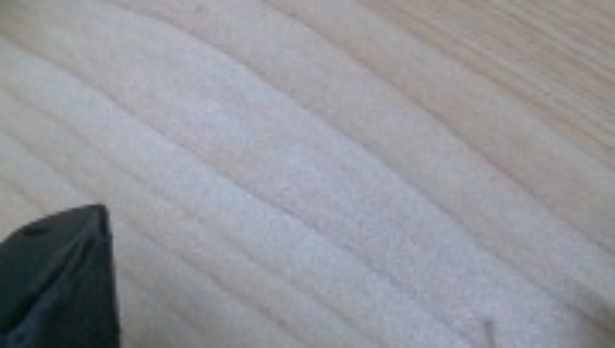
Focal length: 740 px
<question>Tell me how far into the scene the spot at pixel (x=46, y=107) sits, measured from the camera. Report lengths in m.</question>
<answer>0.124</answer>
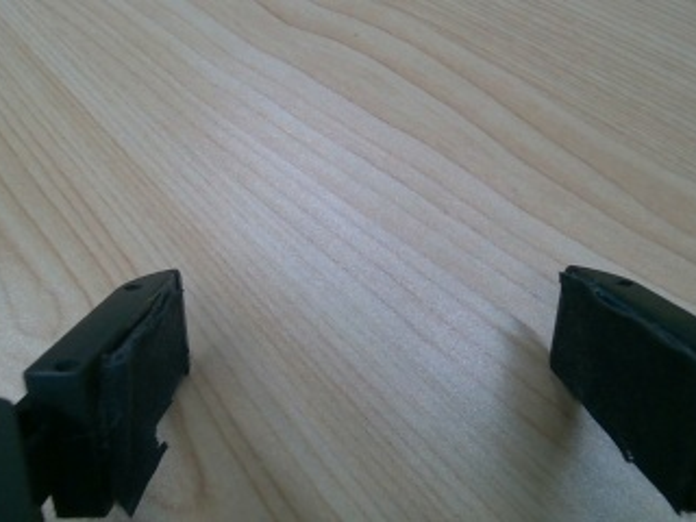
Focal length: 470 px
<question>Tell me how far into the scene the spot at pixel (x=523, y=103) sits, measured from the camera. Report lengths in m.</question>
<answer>0.142</answer>
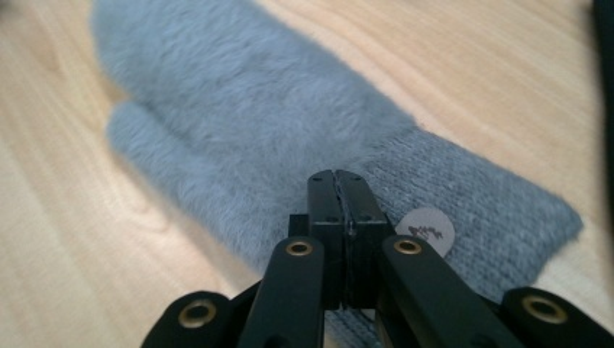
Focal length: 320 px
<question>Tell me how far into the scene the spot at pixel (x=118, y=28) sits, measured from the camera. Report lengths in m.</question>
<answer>0.166</answer>
